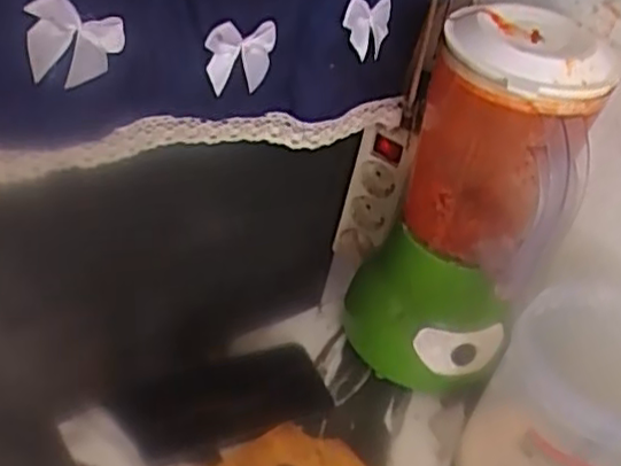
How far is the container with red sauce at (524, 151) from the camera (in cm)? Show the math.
Opposite edges: (545, 8), (465, 263)
Real span ≈ 19.3 cm
Apparent span = √((545 - 465)² + (263 - 8)²) = 267 px
Focal length ≈ 750 px
Depth = focal length × real span / apparent span = 750 × 19.3 / 267 = 54.2 cm
